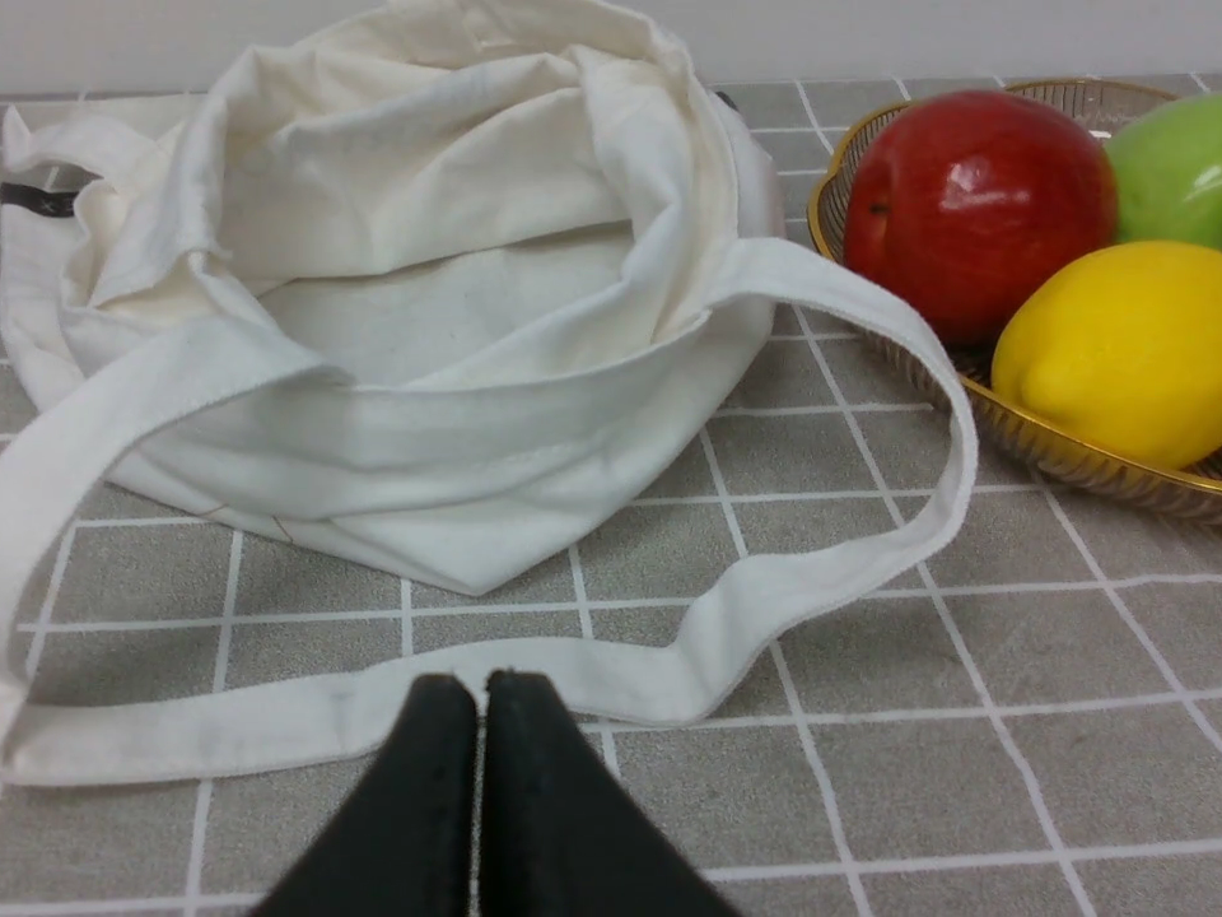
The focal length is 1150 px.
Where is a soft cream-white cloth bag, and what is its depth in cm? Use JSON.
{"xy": [386, 313], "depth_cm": 40.7}
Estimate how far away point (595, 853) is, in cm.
8.1
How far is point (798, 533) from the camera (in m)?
0.33
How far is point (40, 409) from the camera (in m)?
0.36
